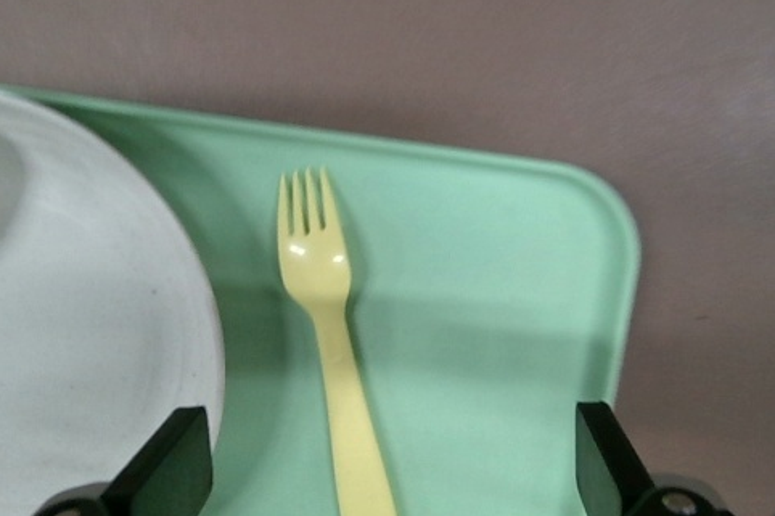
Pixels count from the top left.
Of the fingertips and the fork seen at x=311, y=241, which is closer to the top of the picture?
The fork seen at x=311, y=241 is closer to the top edge than the fingertips.
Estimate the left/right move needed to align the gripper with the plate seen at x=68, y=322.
134 millimetres to the left, more or less.
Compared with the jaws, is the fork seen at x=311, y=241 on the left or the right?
Hmm, left.
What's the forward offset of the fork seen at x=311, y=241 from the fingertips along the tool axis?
I'd say 73 millimetres.
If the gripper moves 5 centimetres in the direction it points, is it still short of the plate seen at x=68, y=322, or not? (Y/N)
Y
